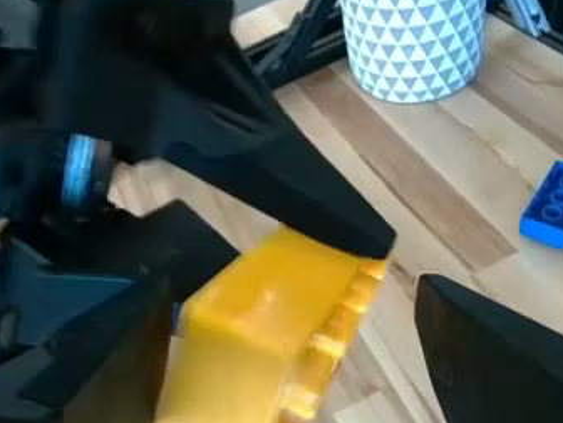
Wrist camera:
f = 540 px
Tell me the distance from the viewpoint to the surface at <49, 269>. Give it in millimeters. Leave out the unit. 144
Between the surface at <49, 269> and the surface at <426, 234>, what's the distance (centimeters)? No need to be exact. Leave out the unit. 33
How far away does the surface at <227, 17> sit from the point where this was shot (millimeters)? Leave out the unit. 151
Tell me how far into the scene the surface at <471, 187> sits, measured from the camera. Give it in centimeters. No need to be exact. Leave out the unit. 45
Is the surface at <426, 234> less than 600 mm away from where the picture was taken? yes
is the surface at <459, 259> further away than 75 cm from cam no
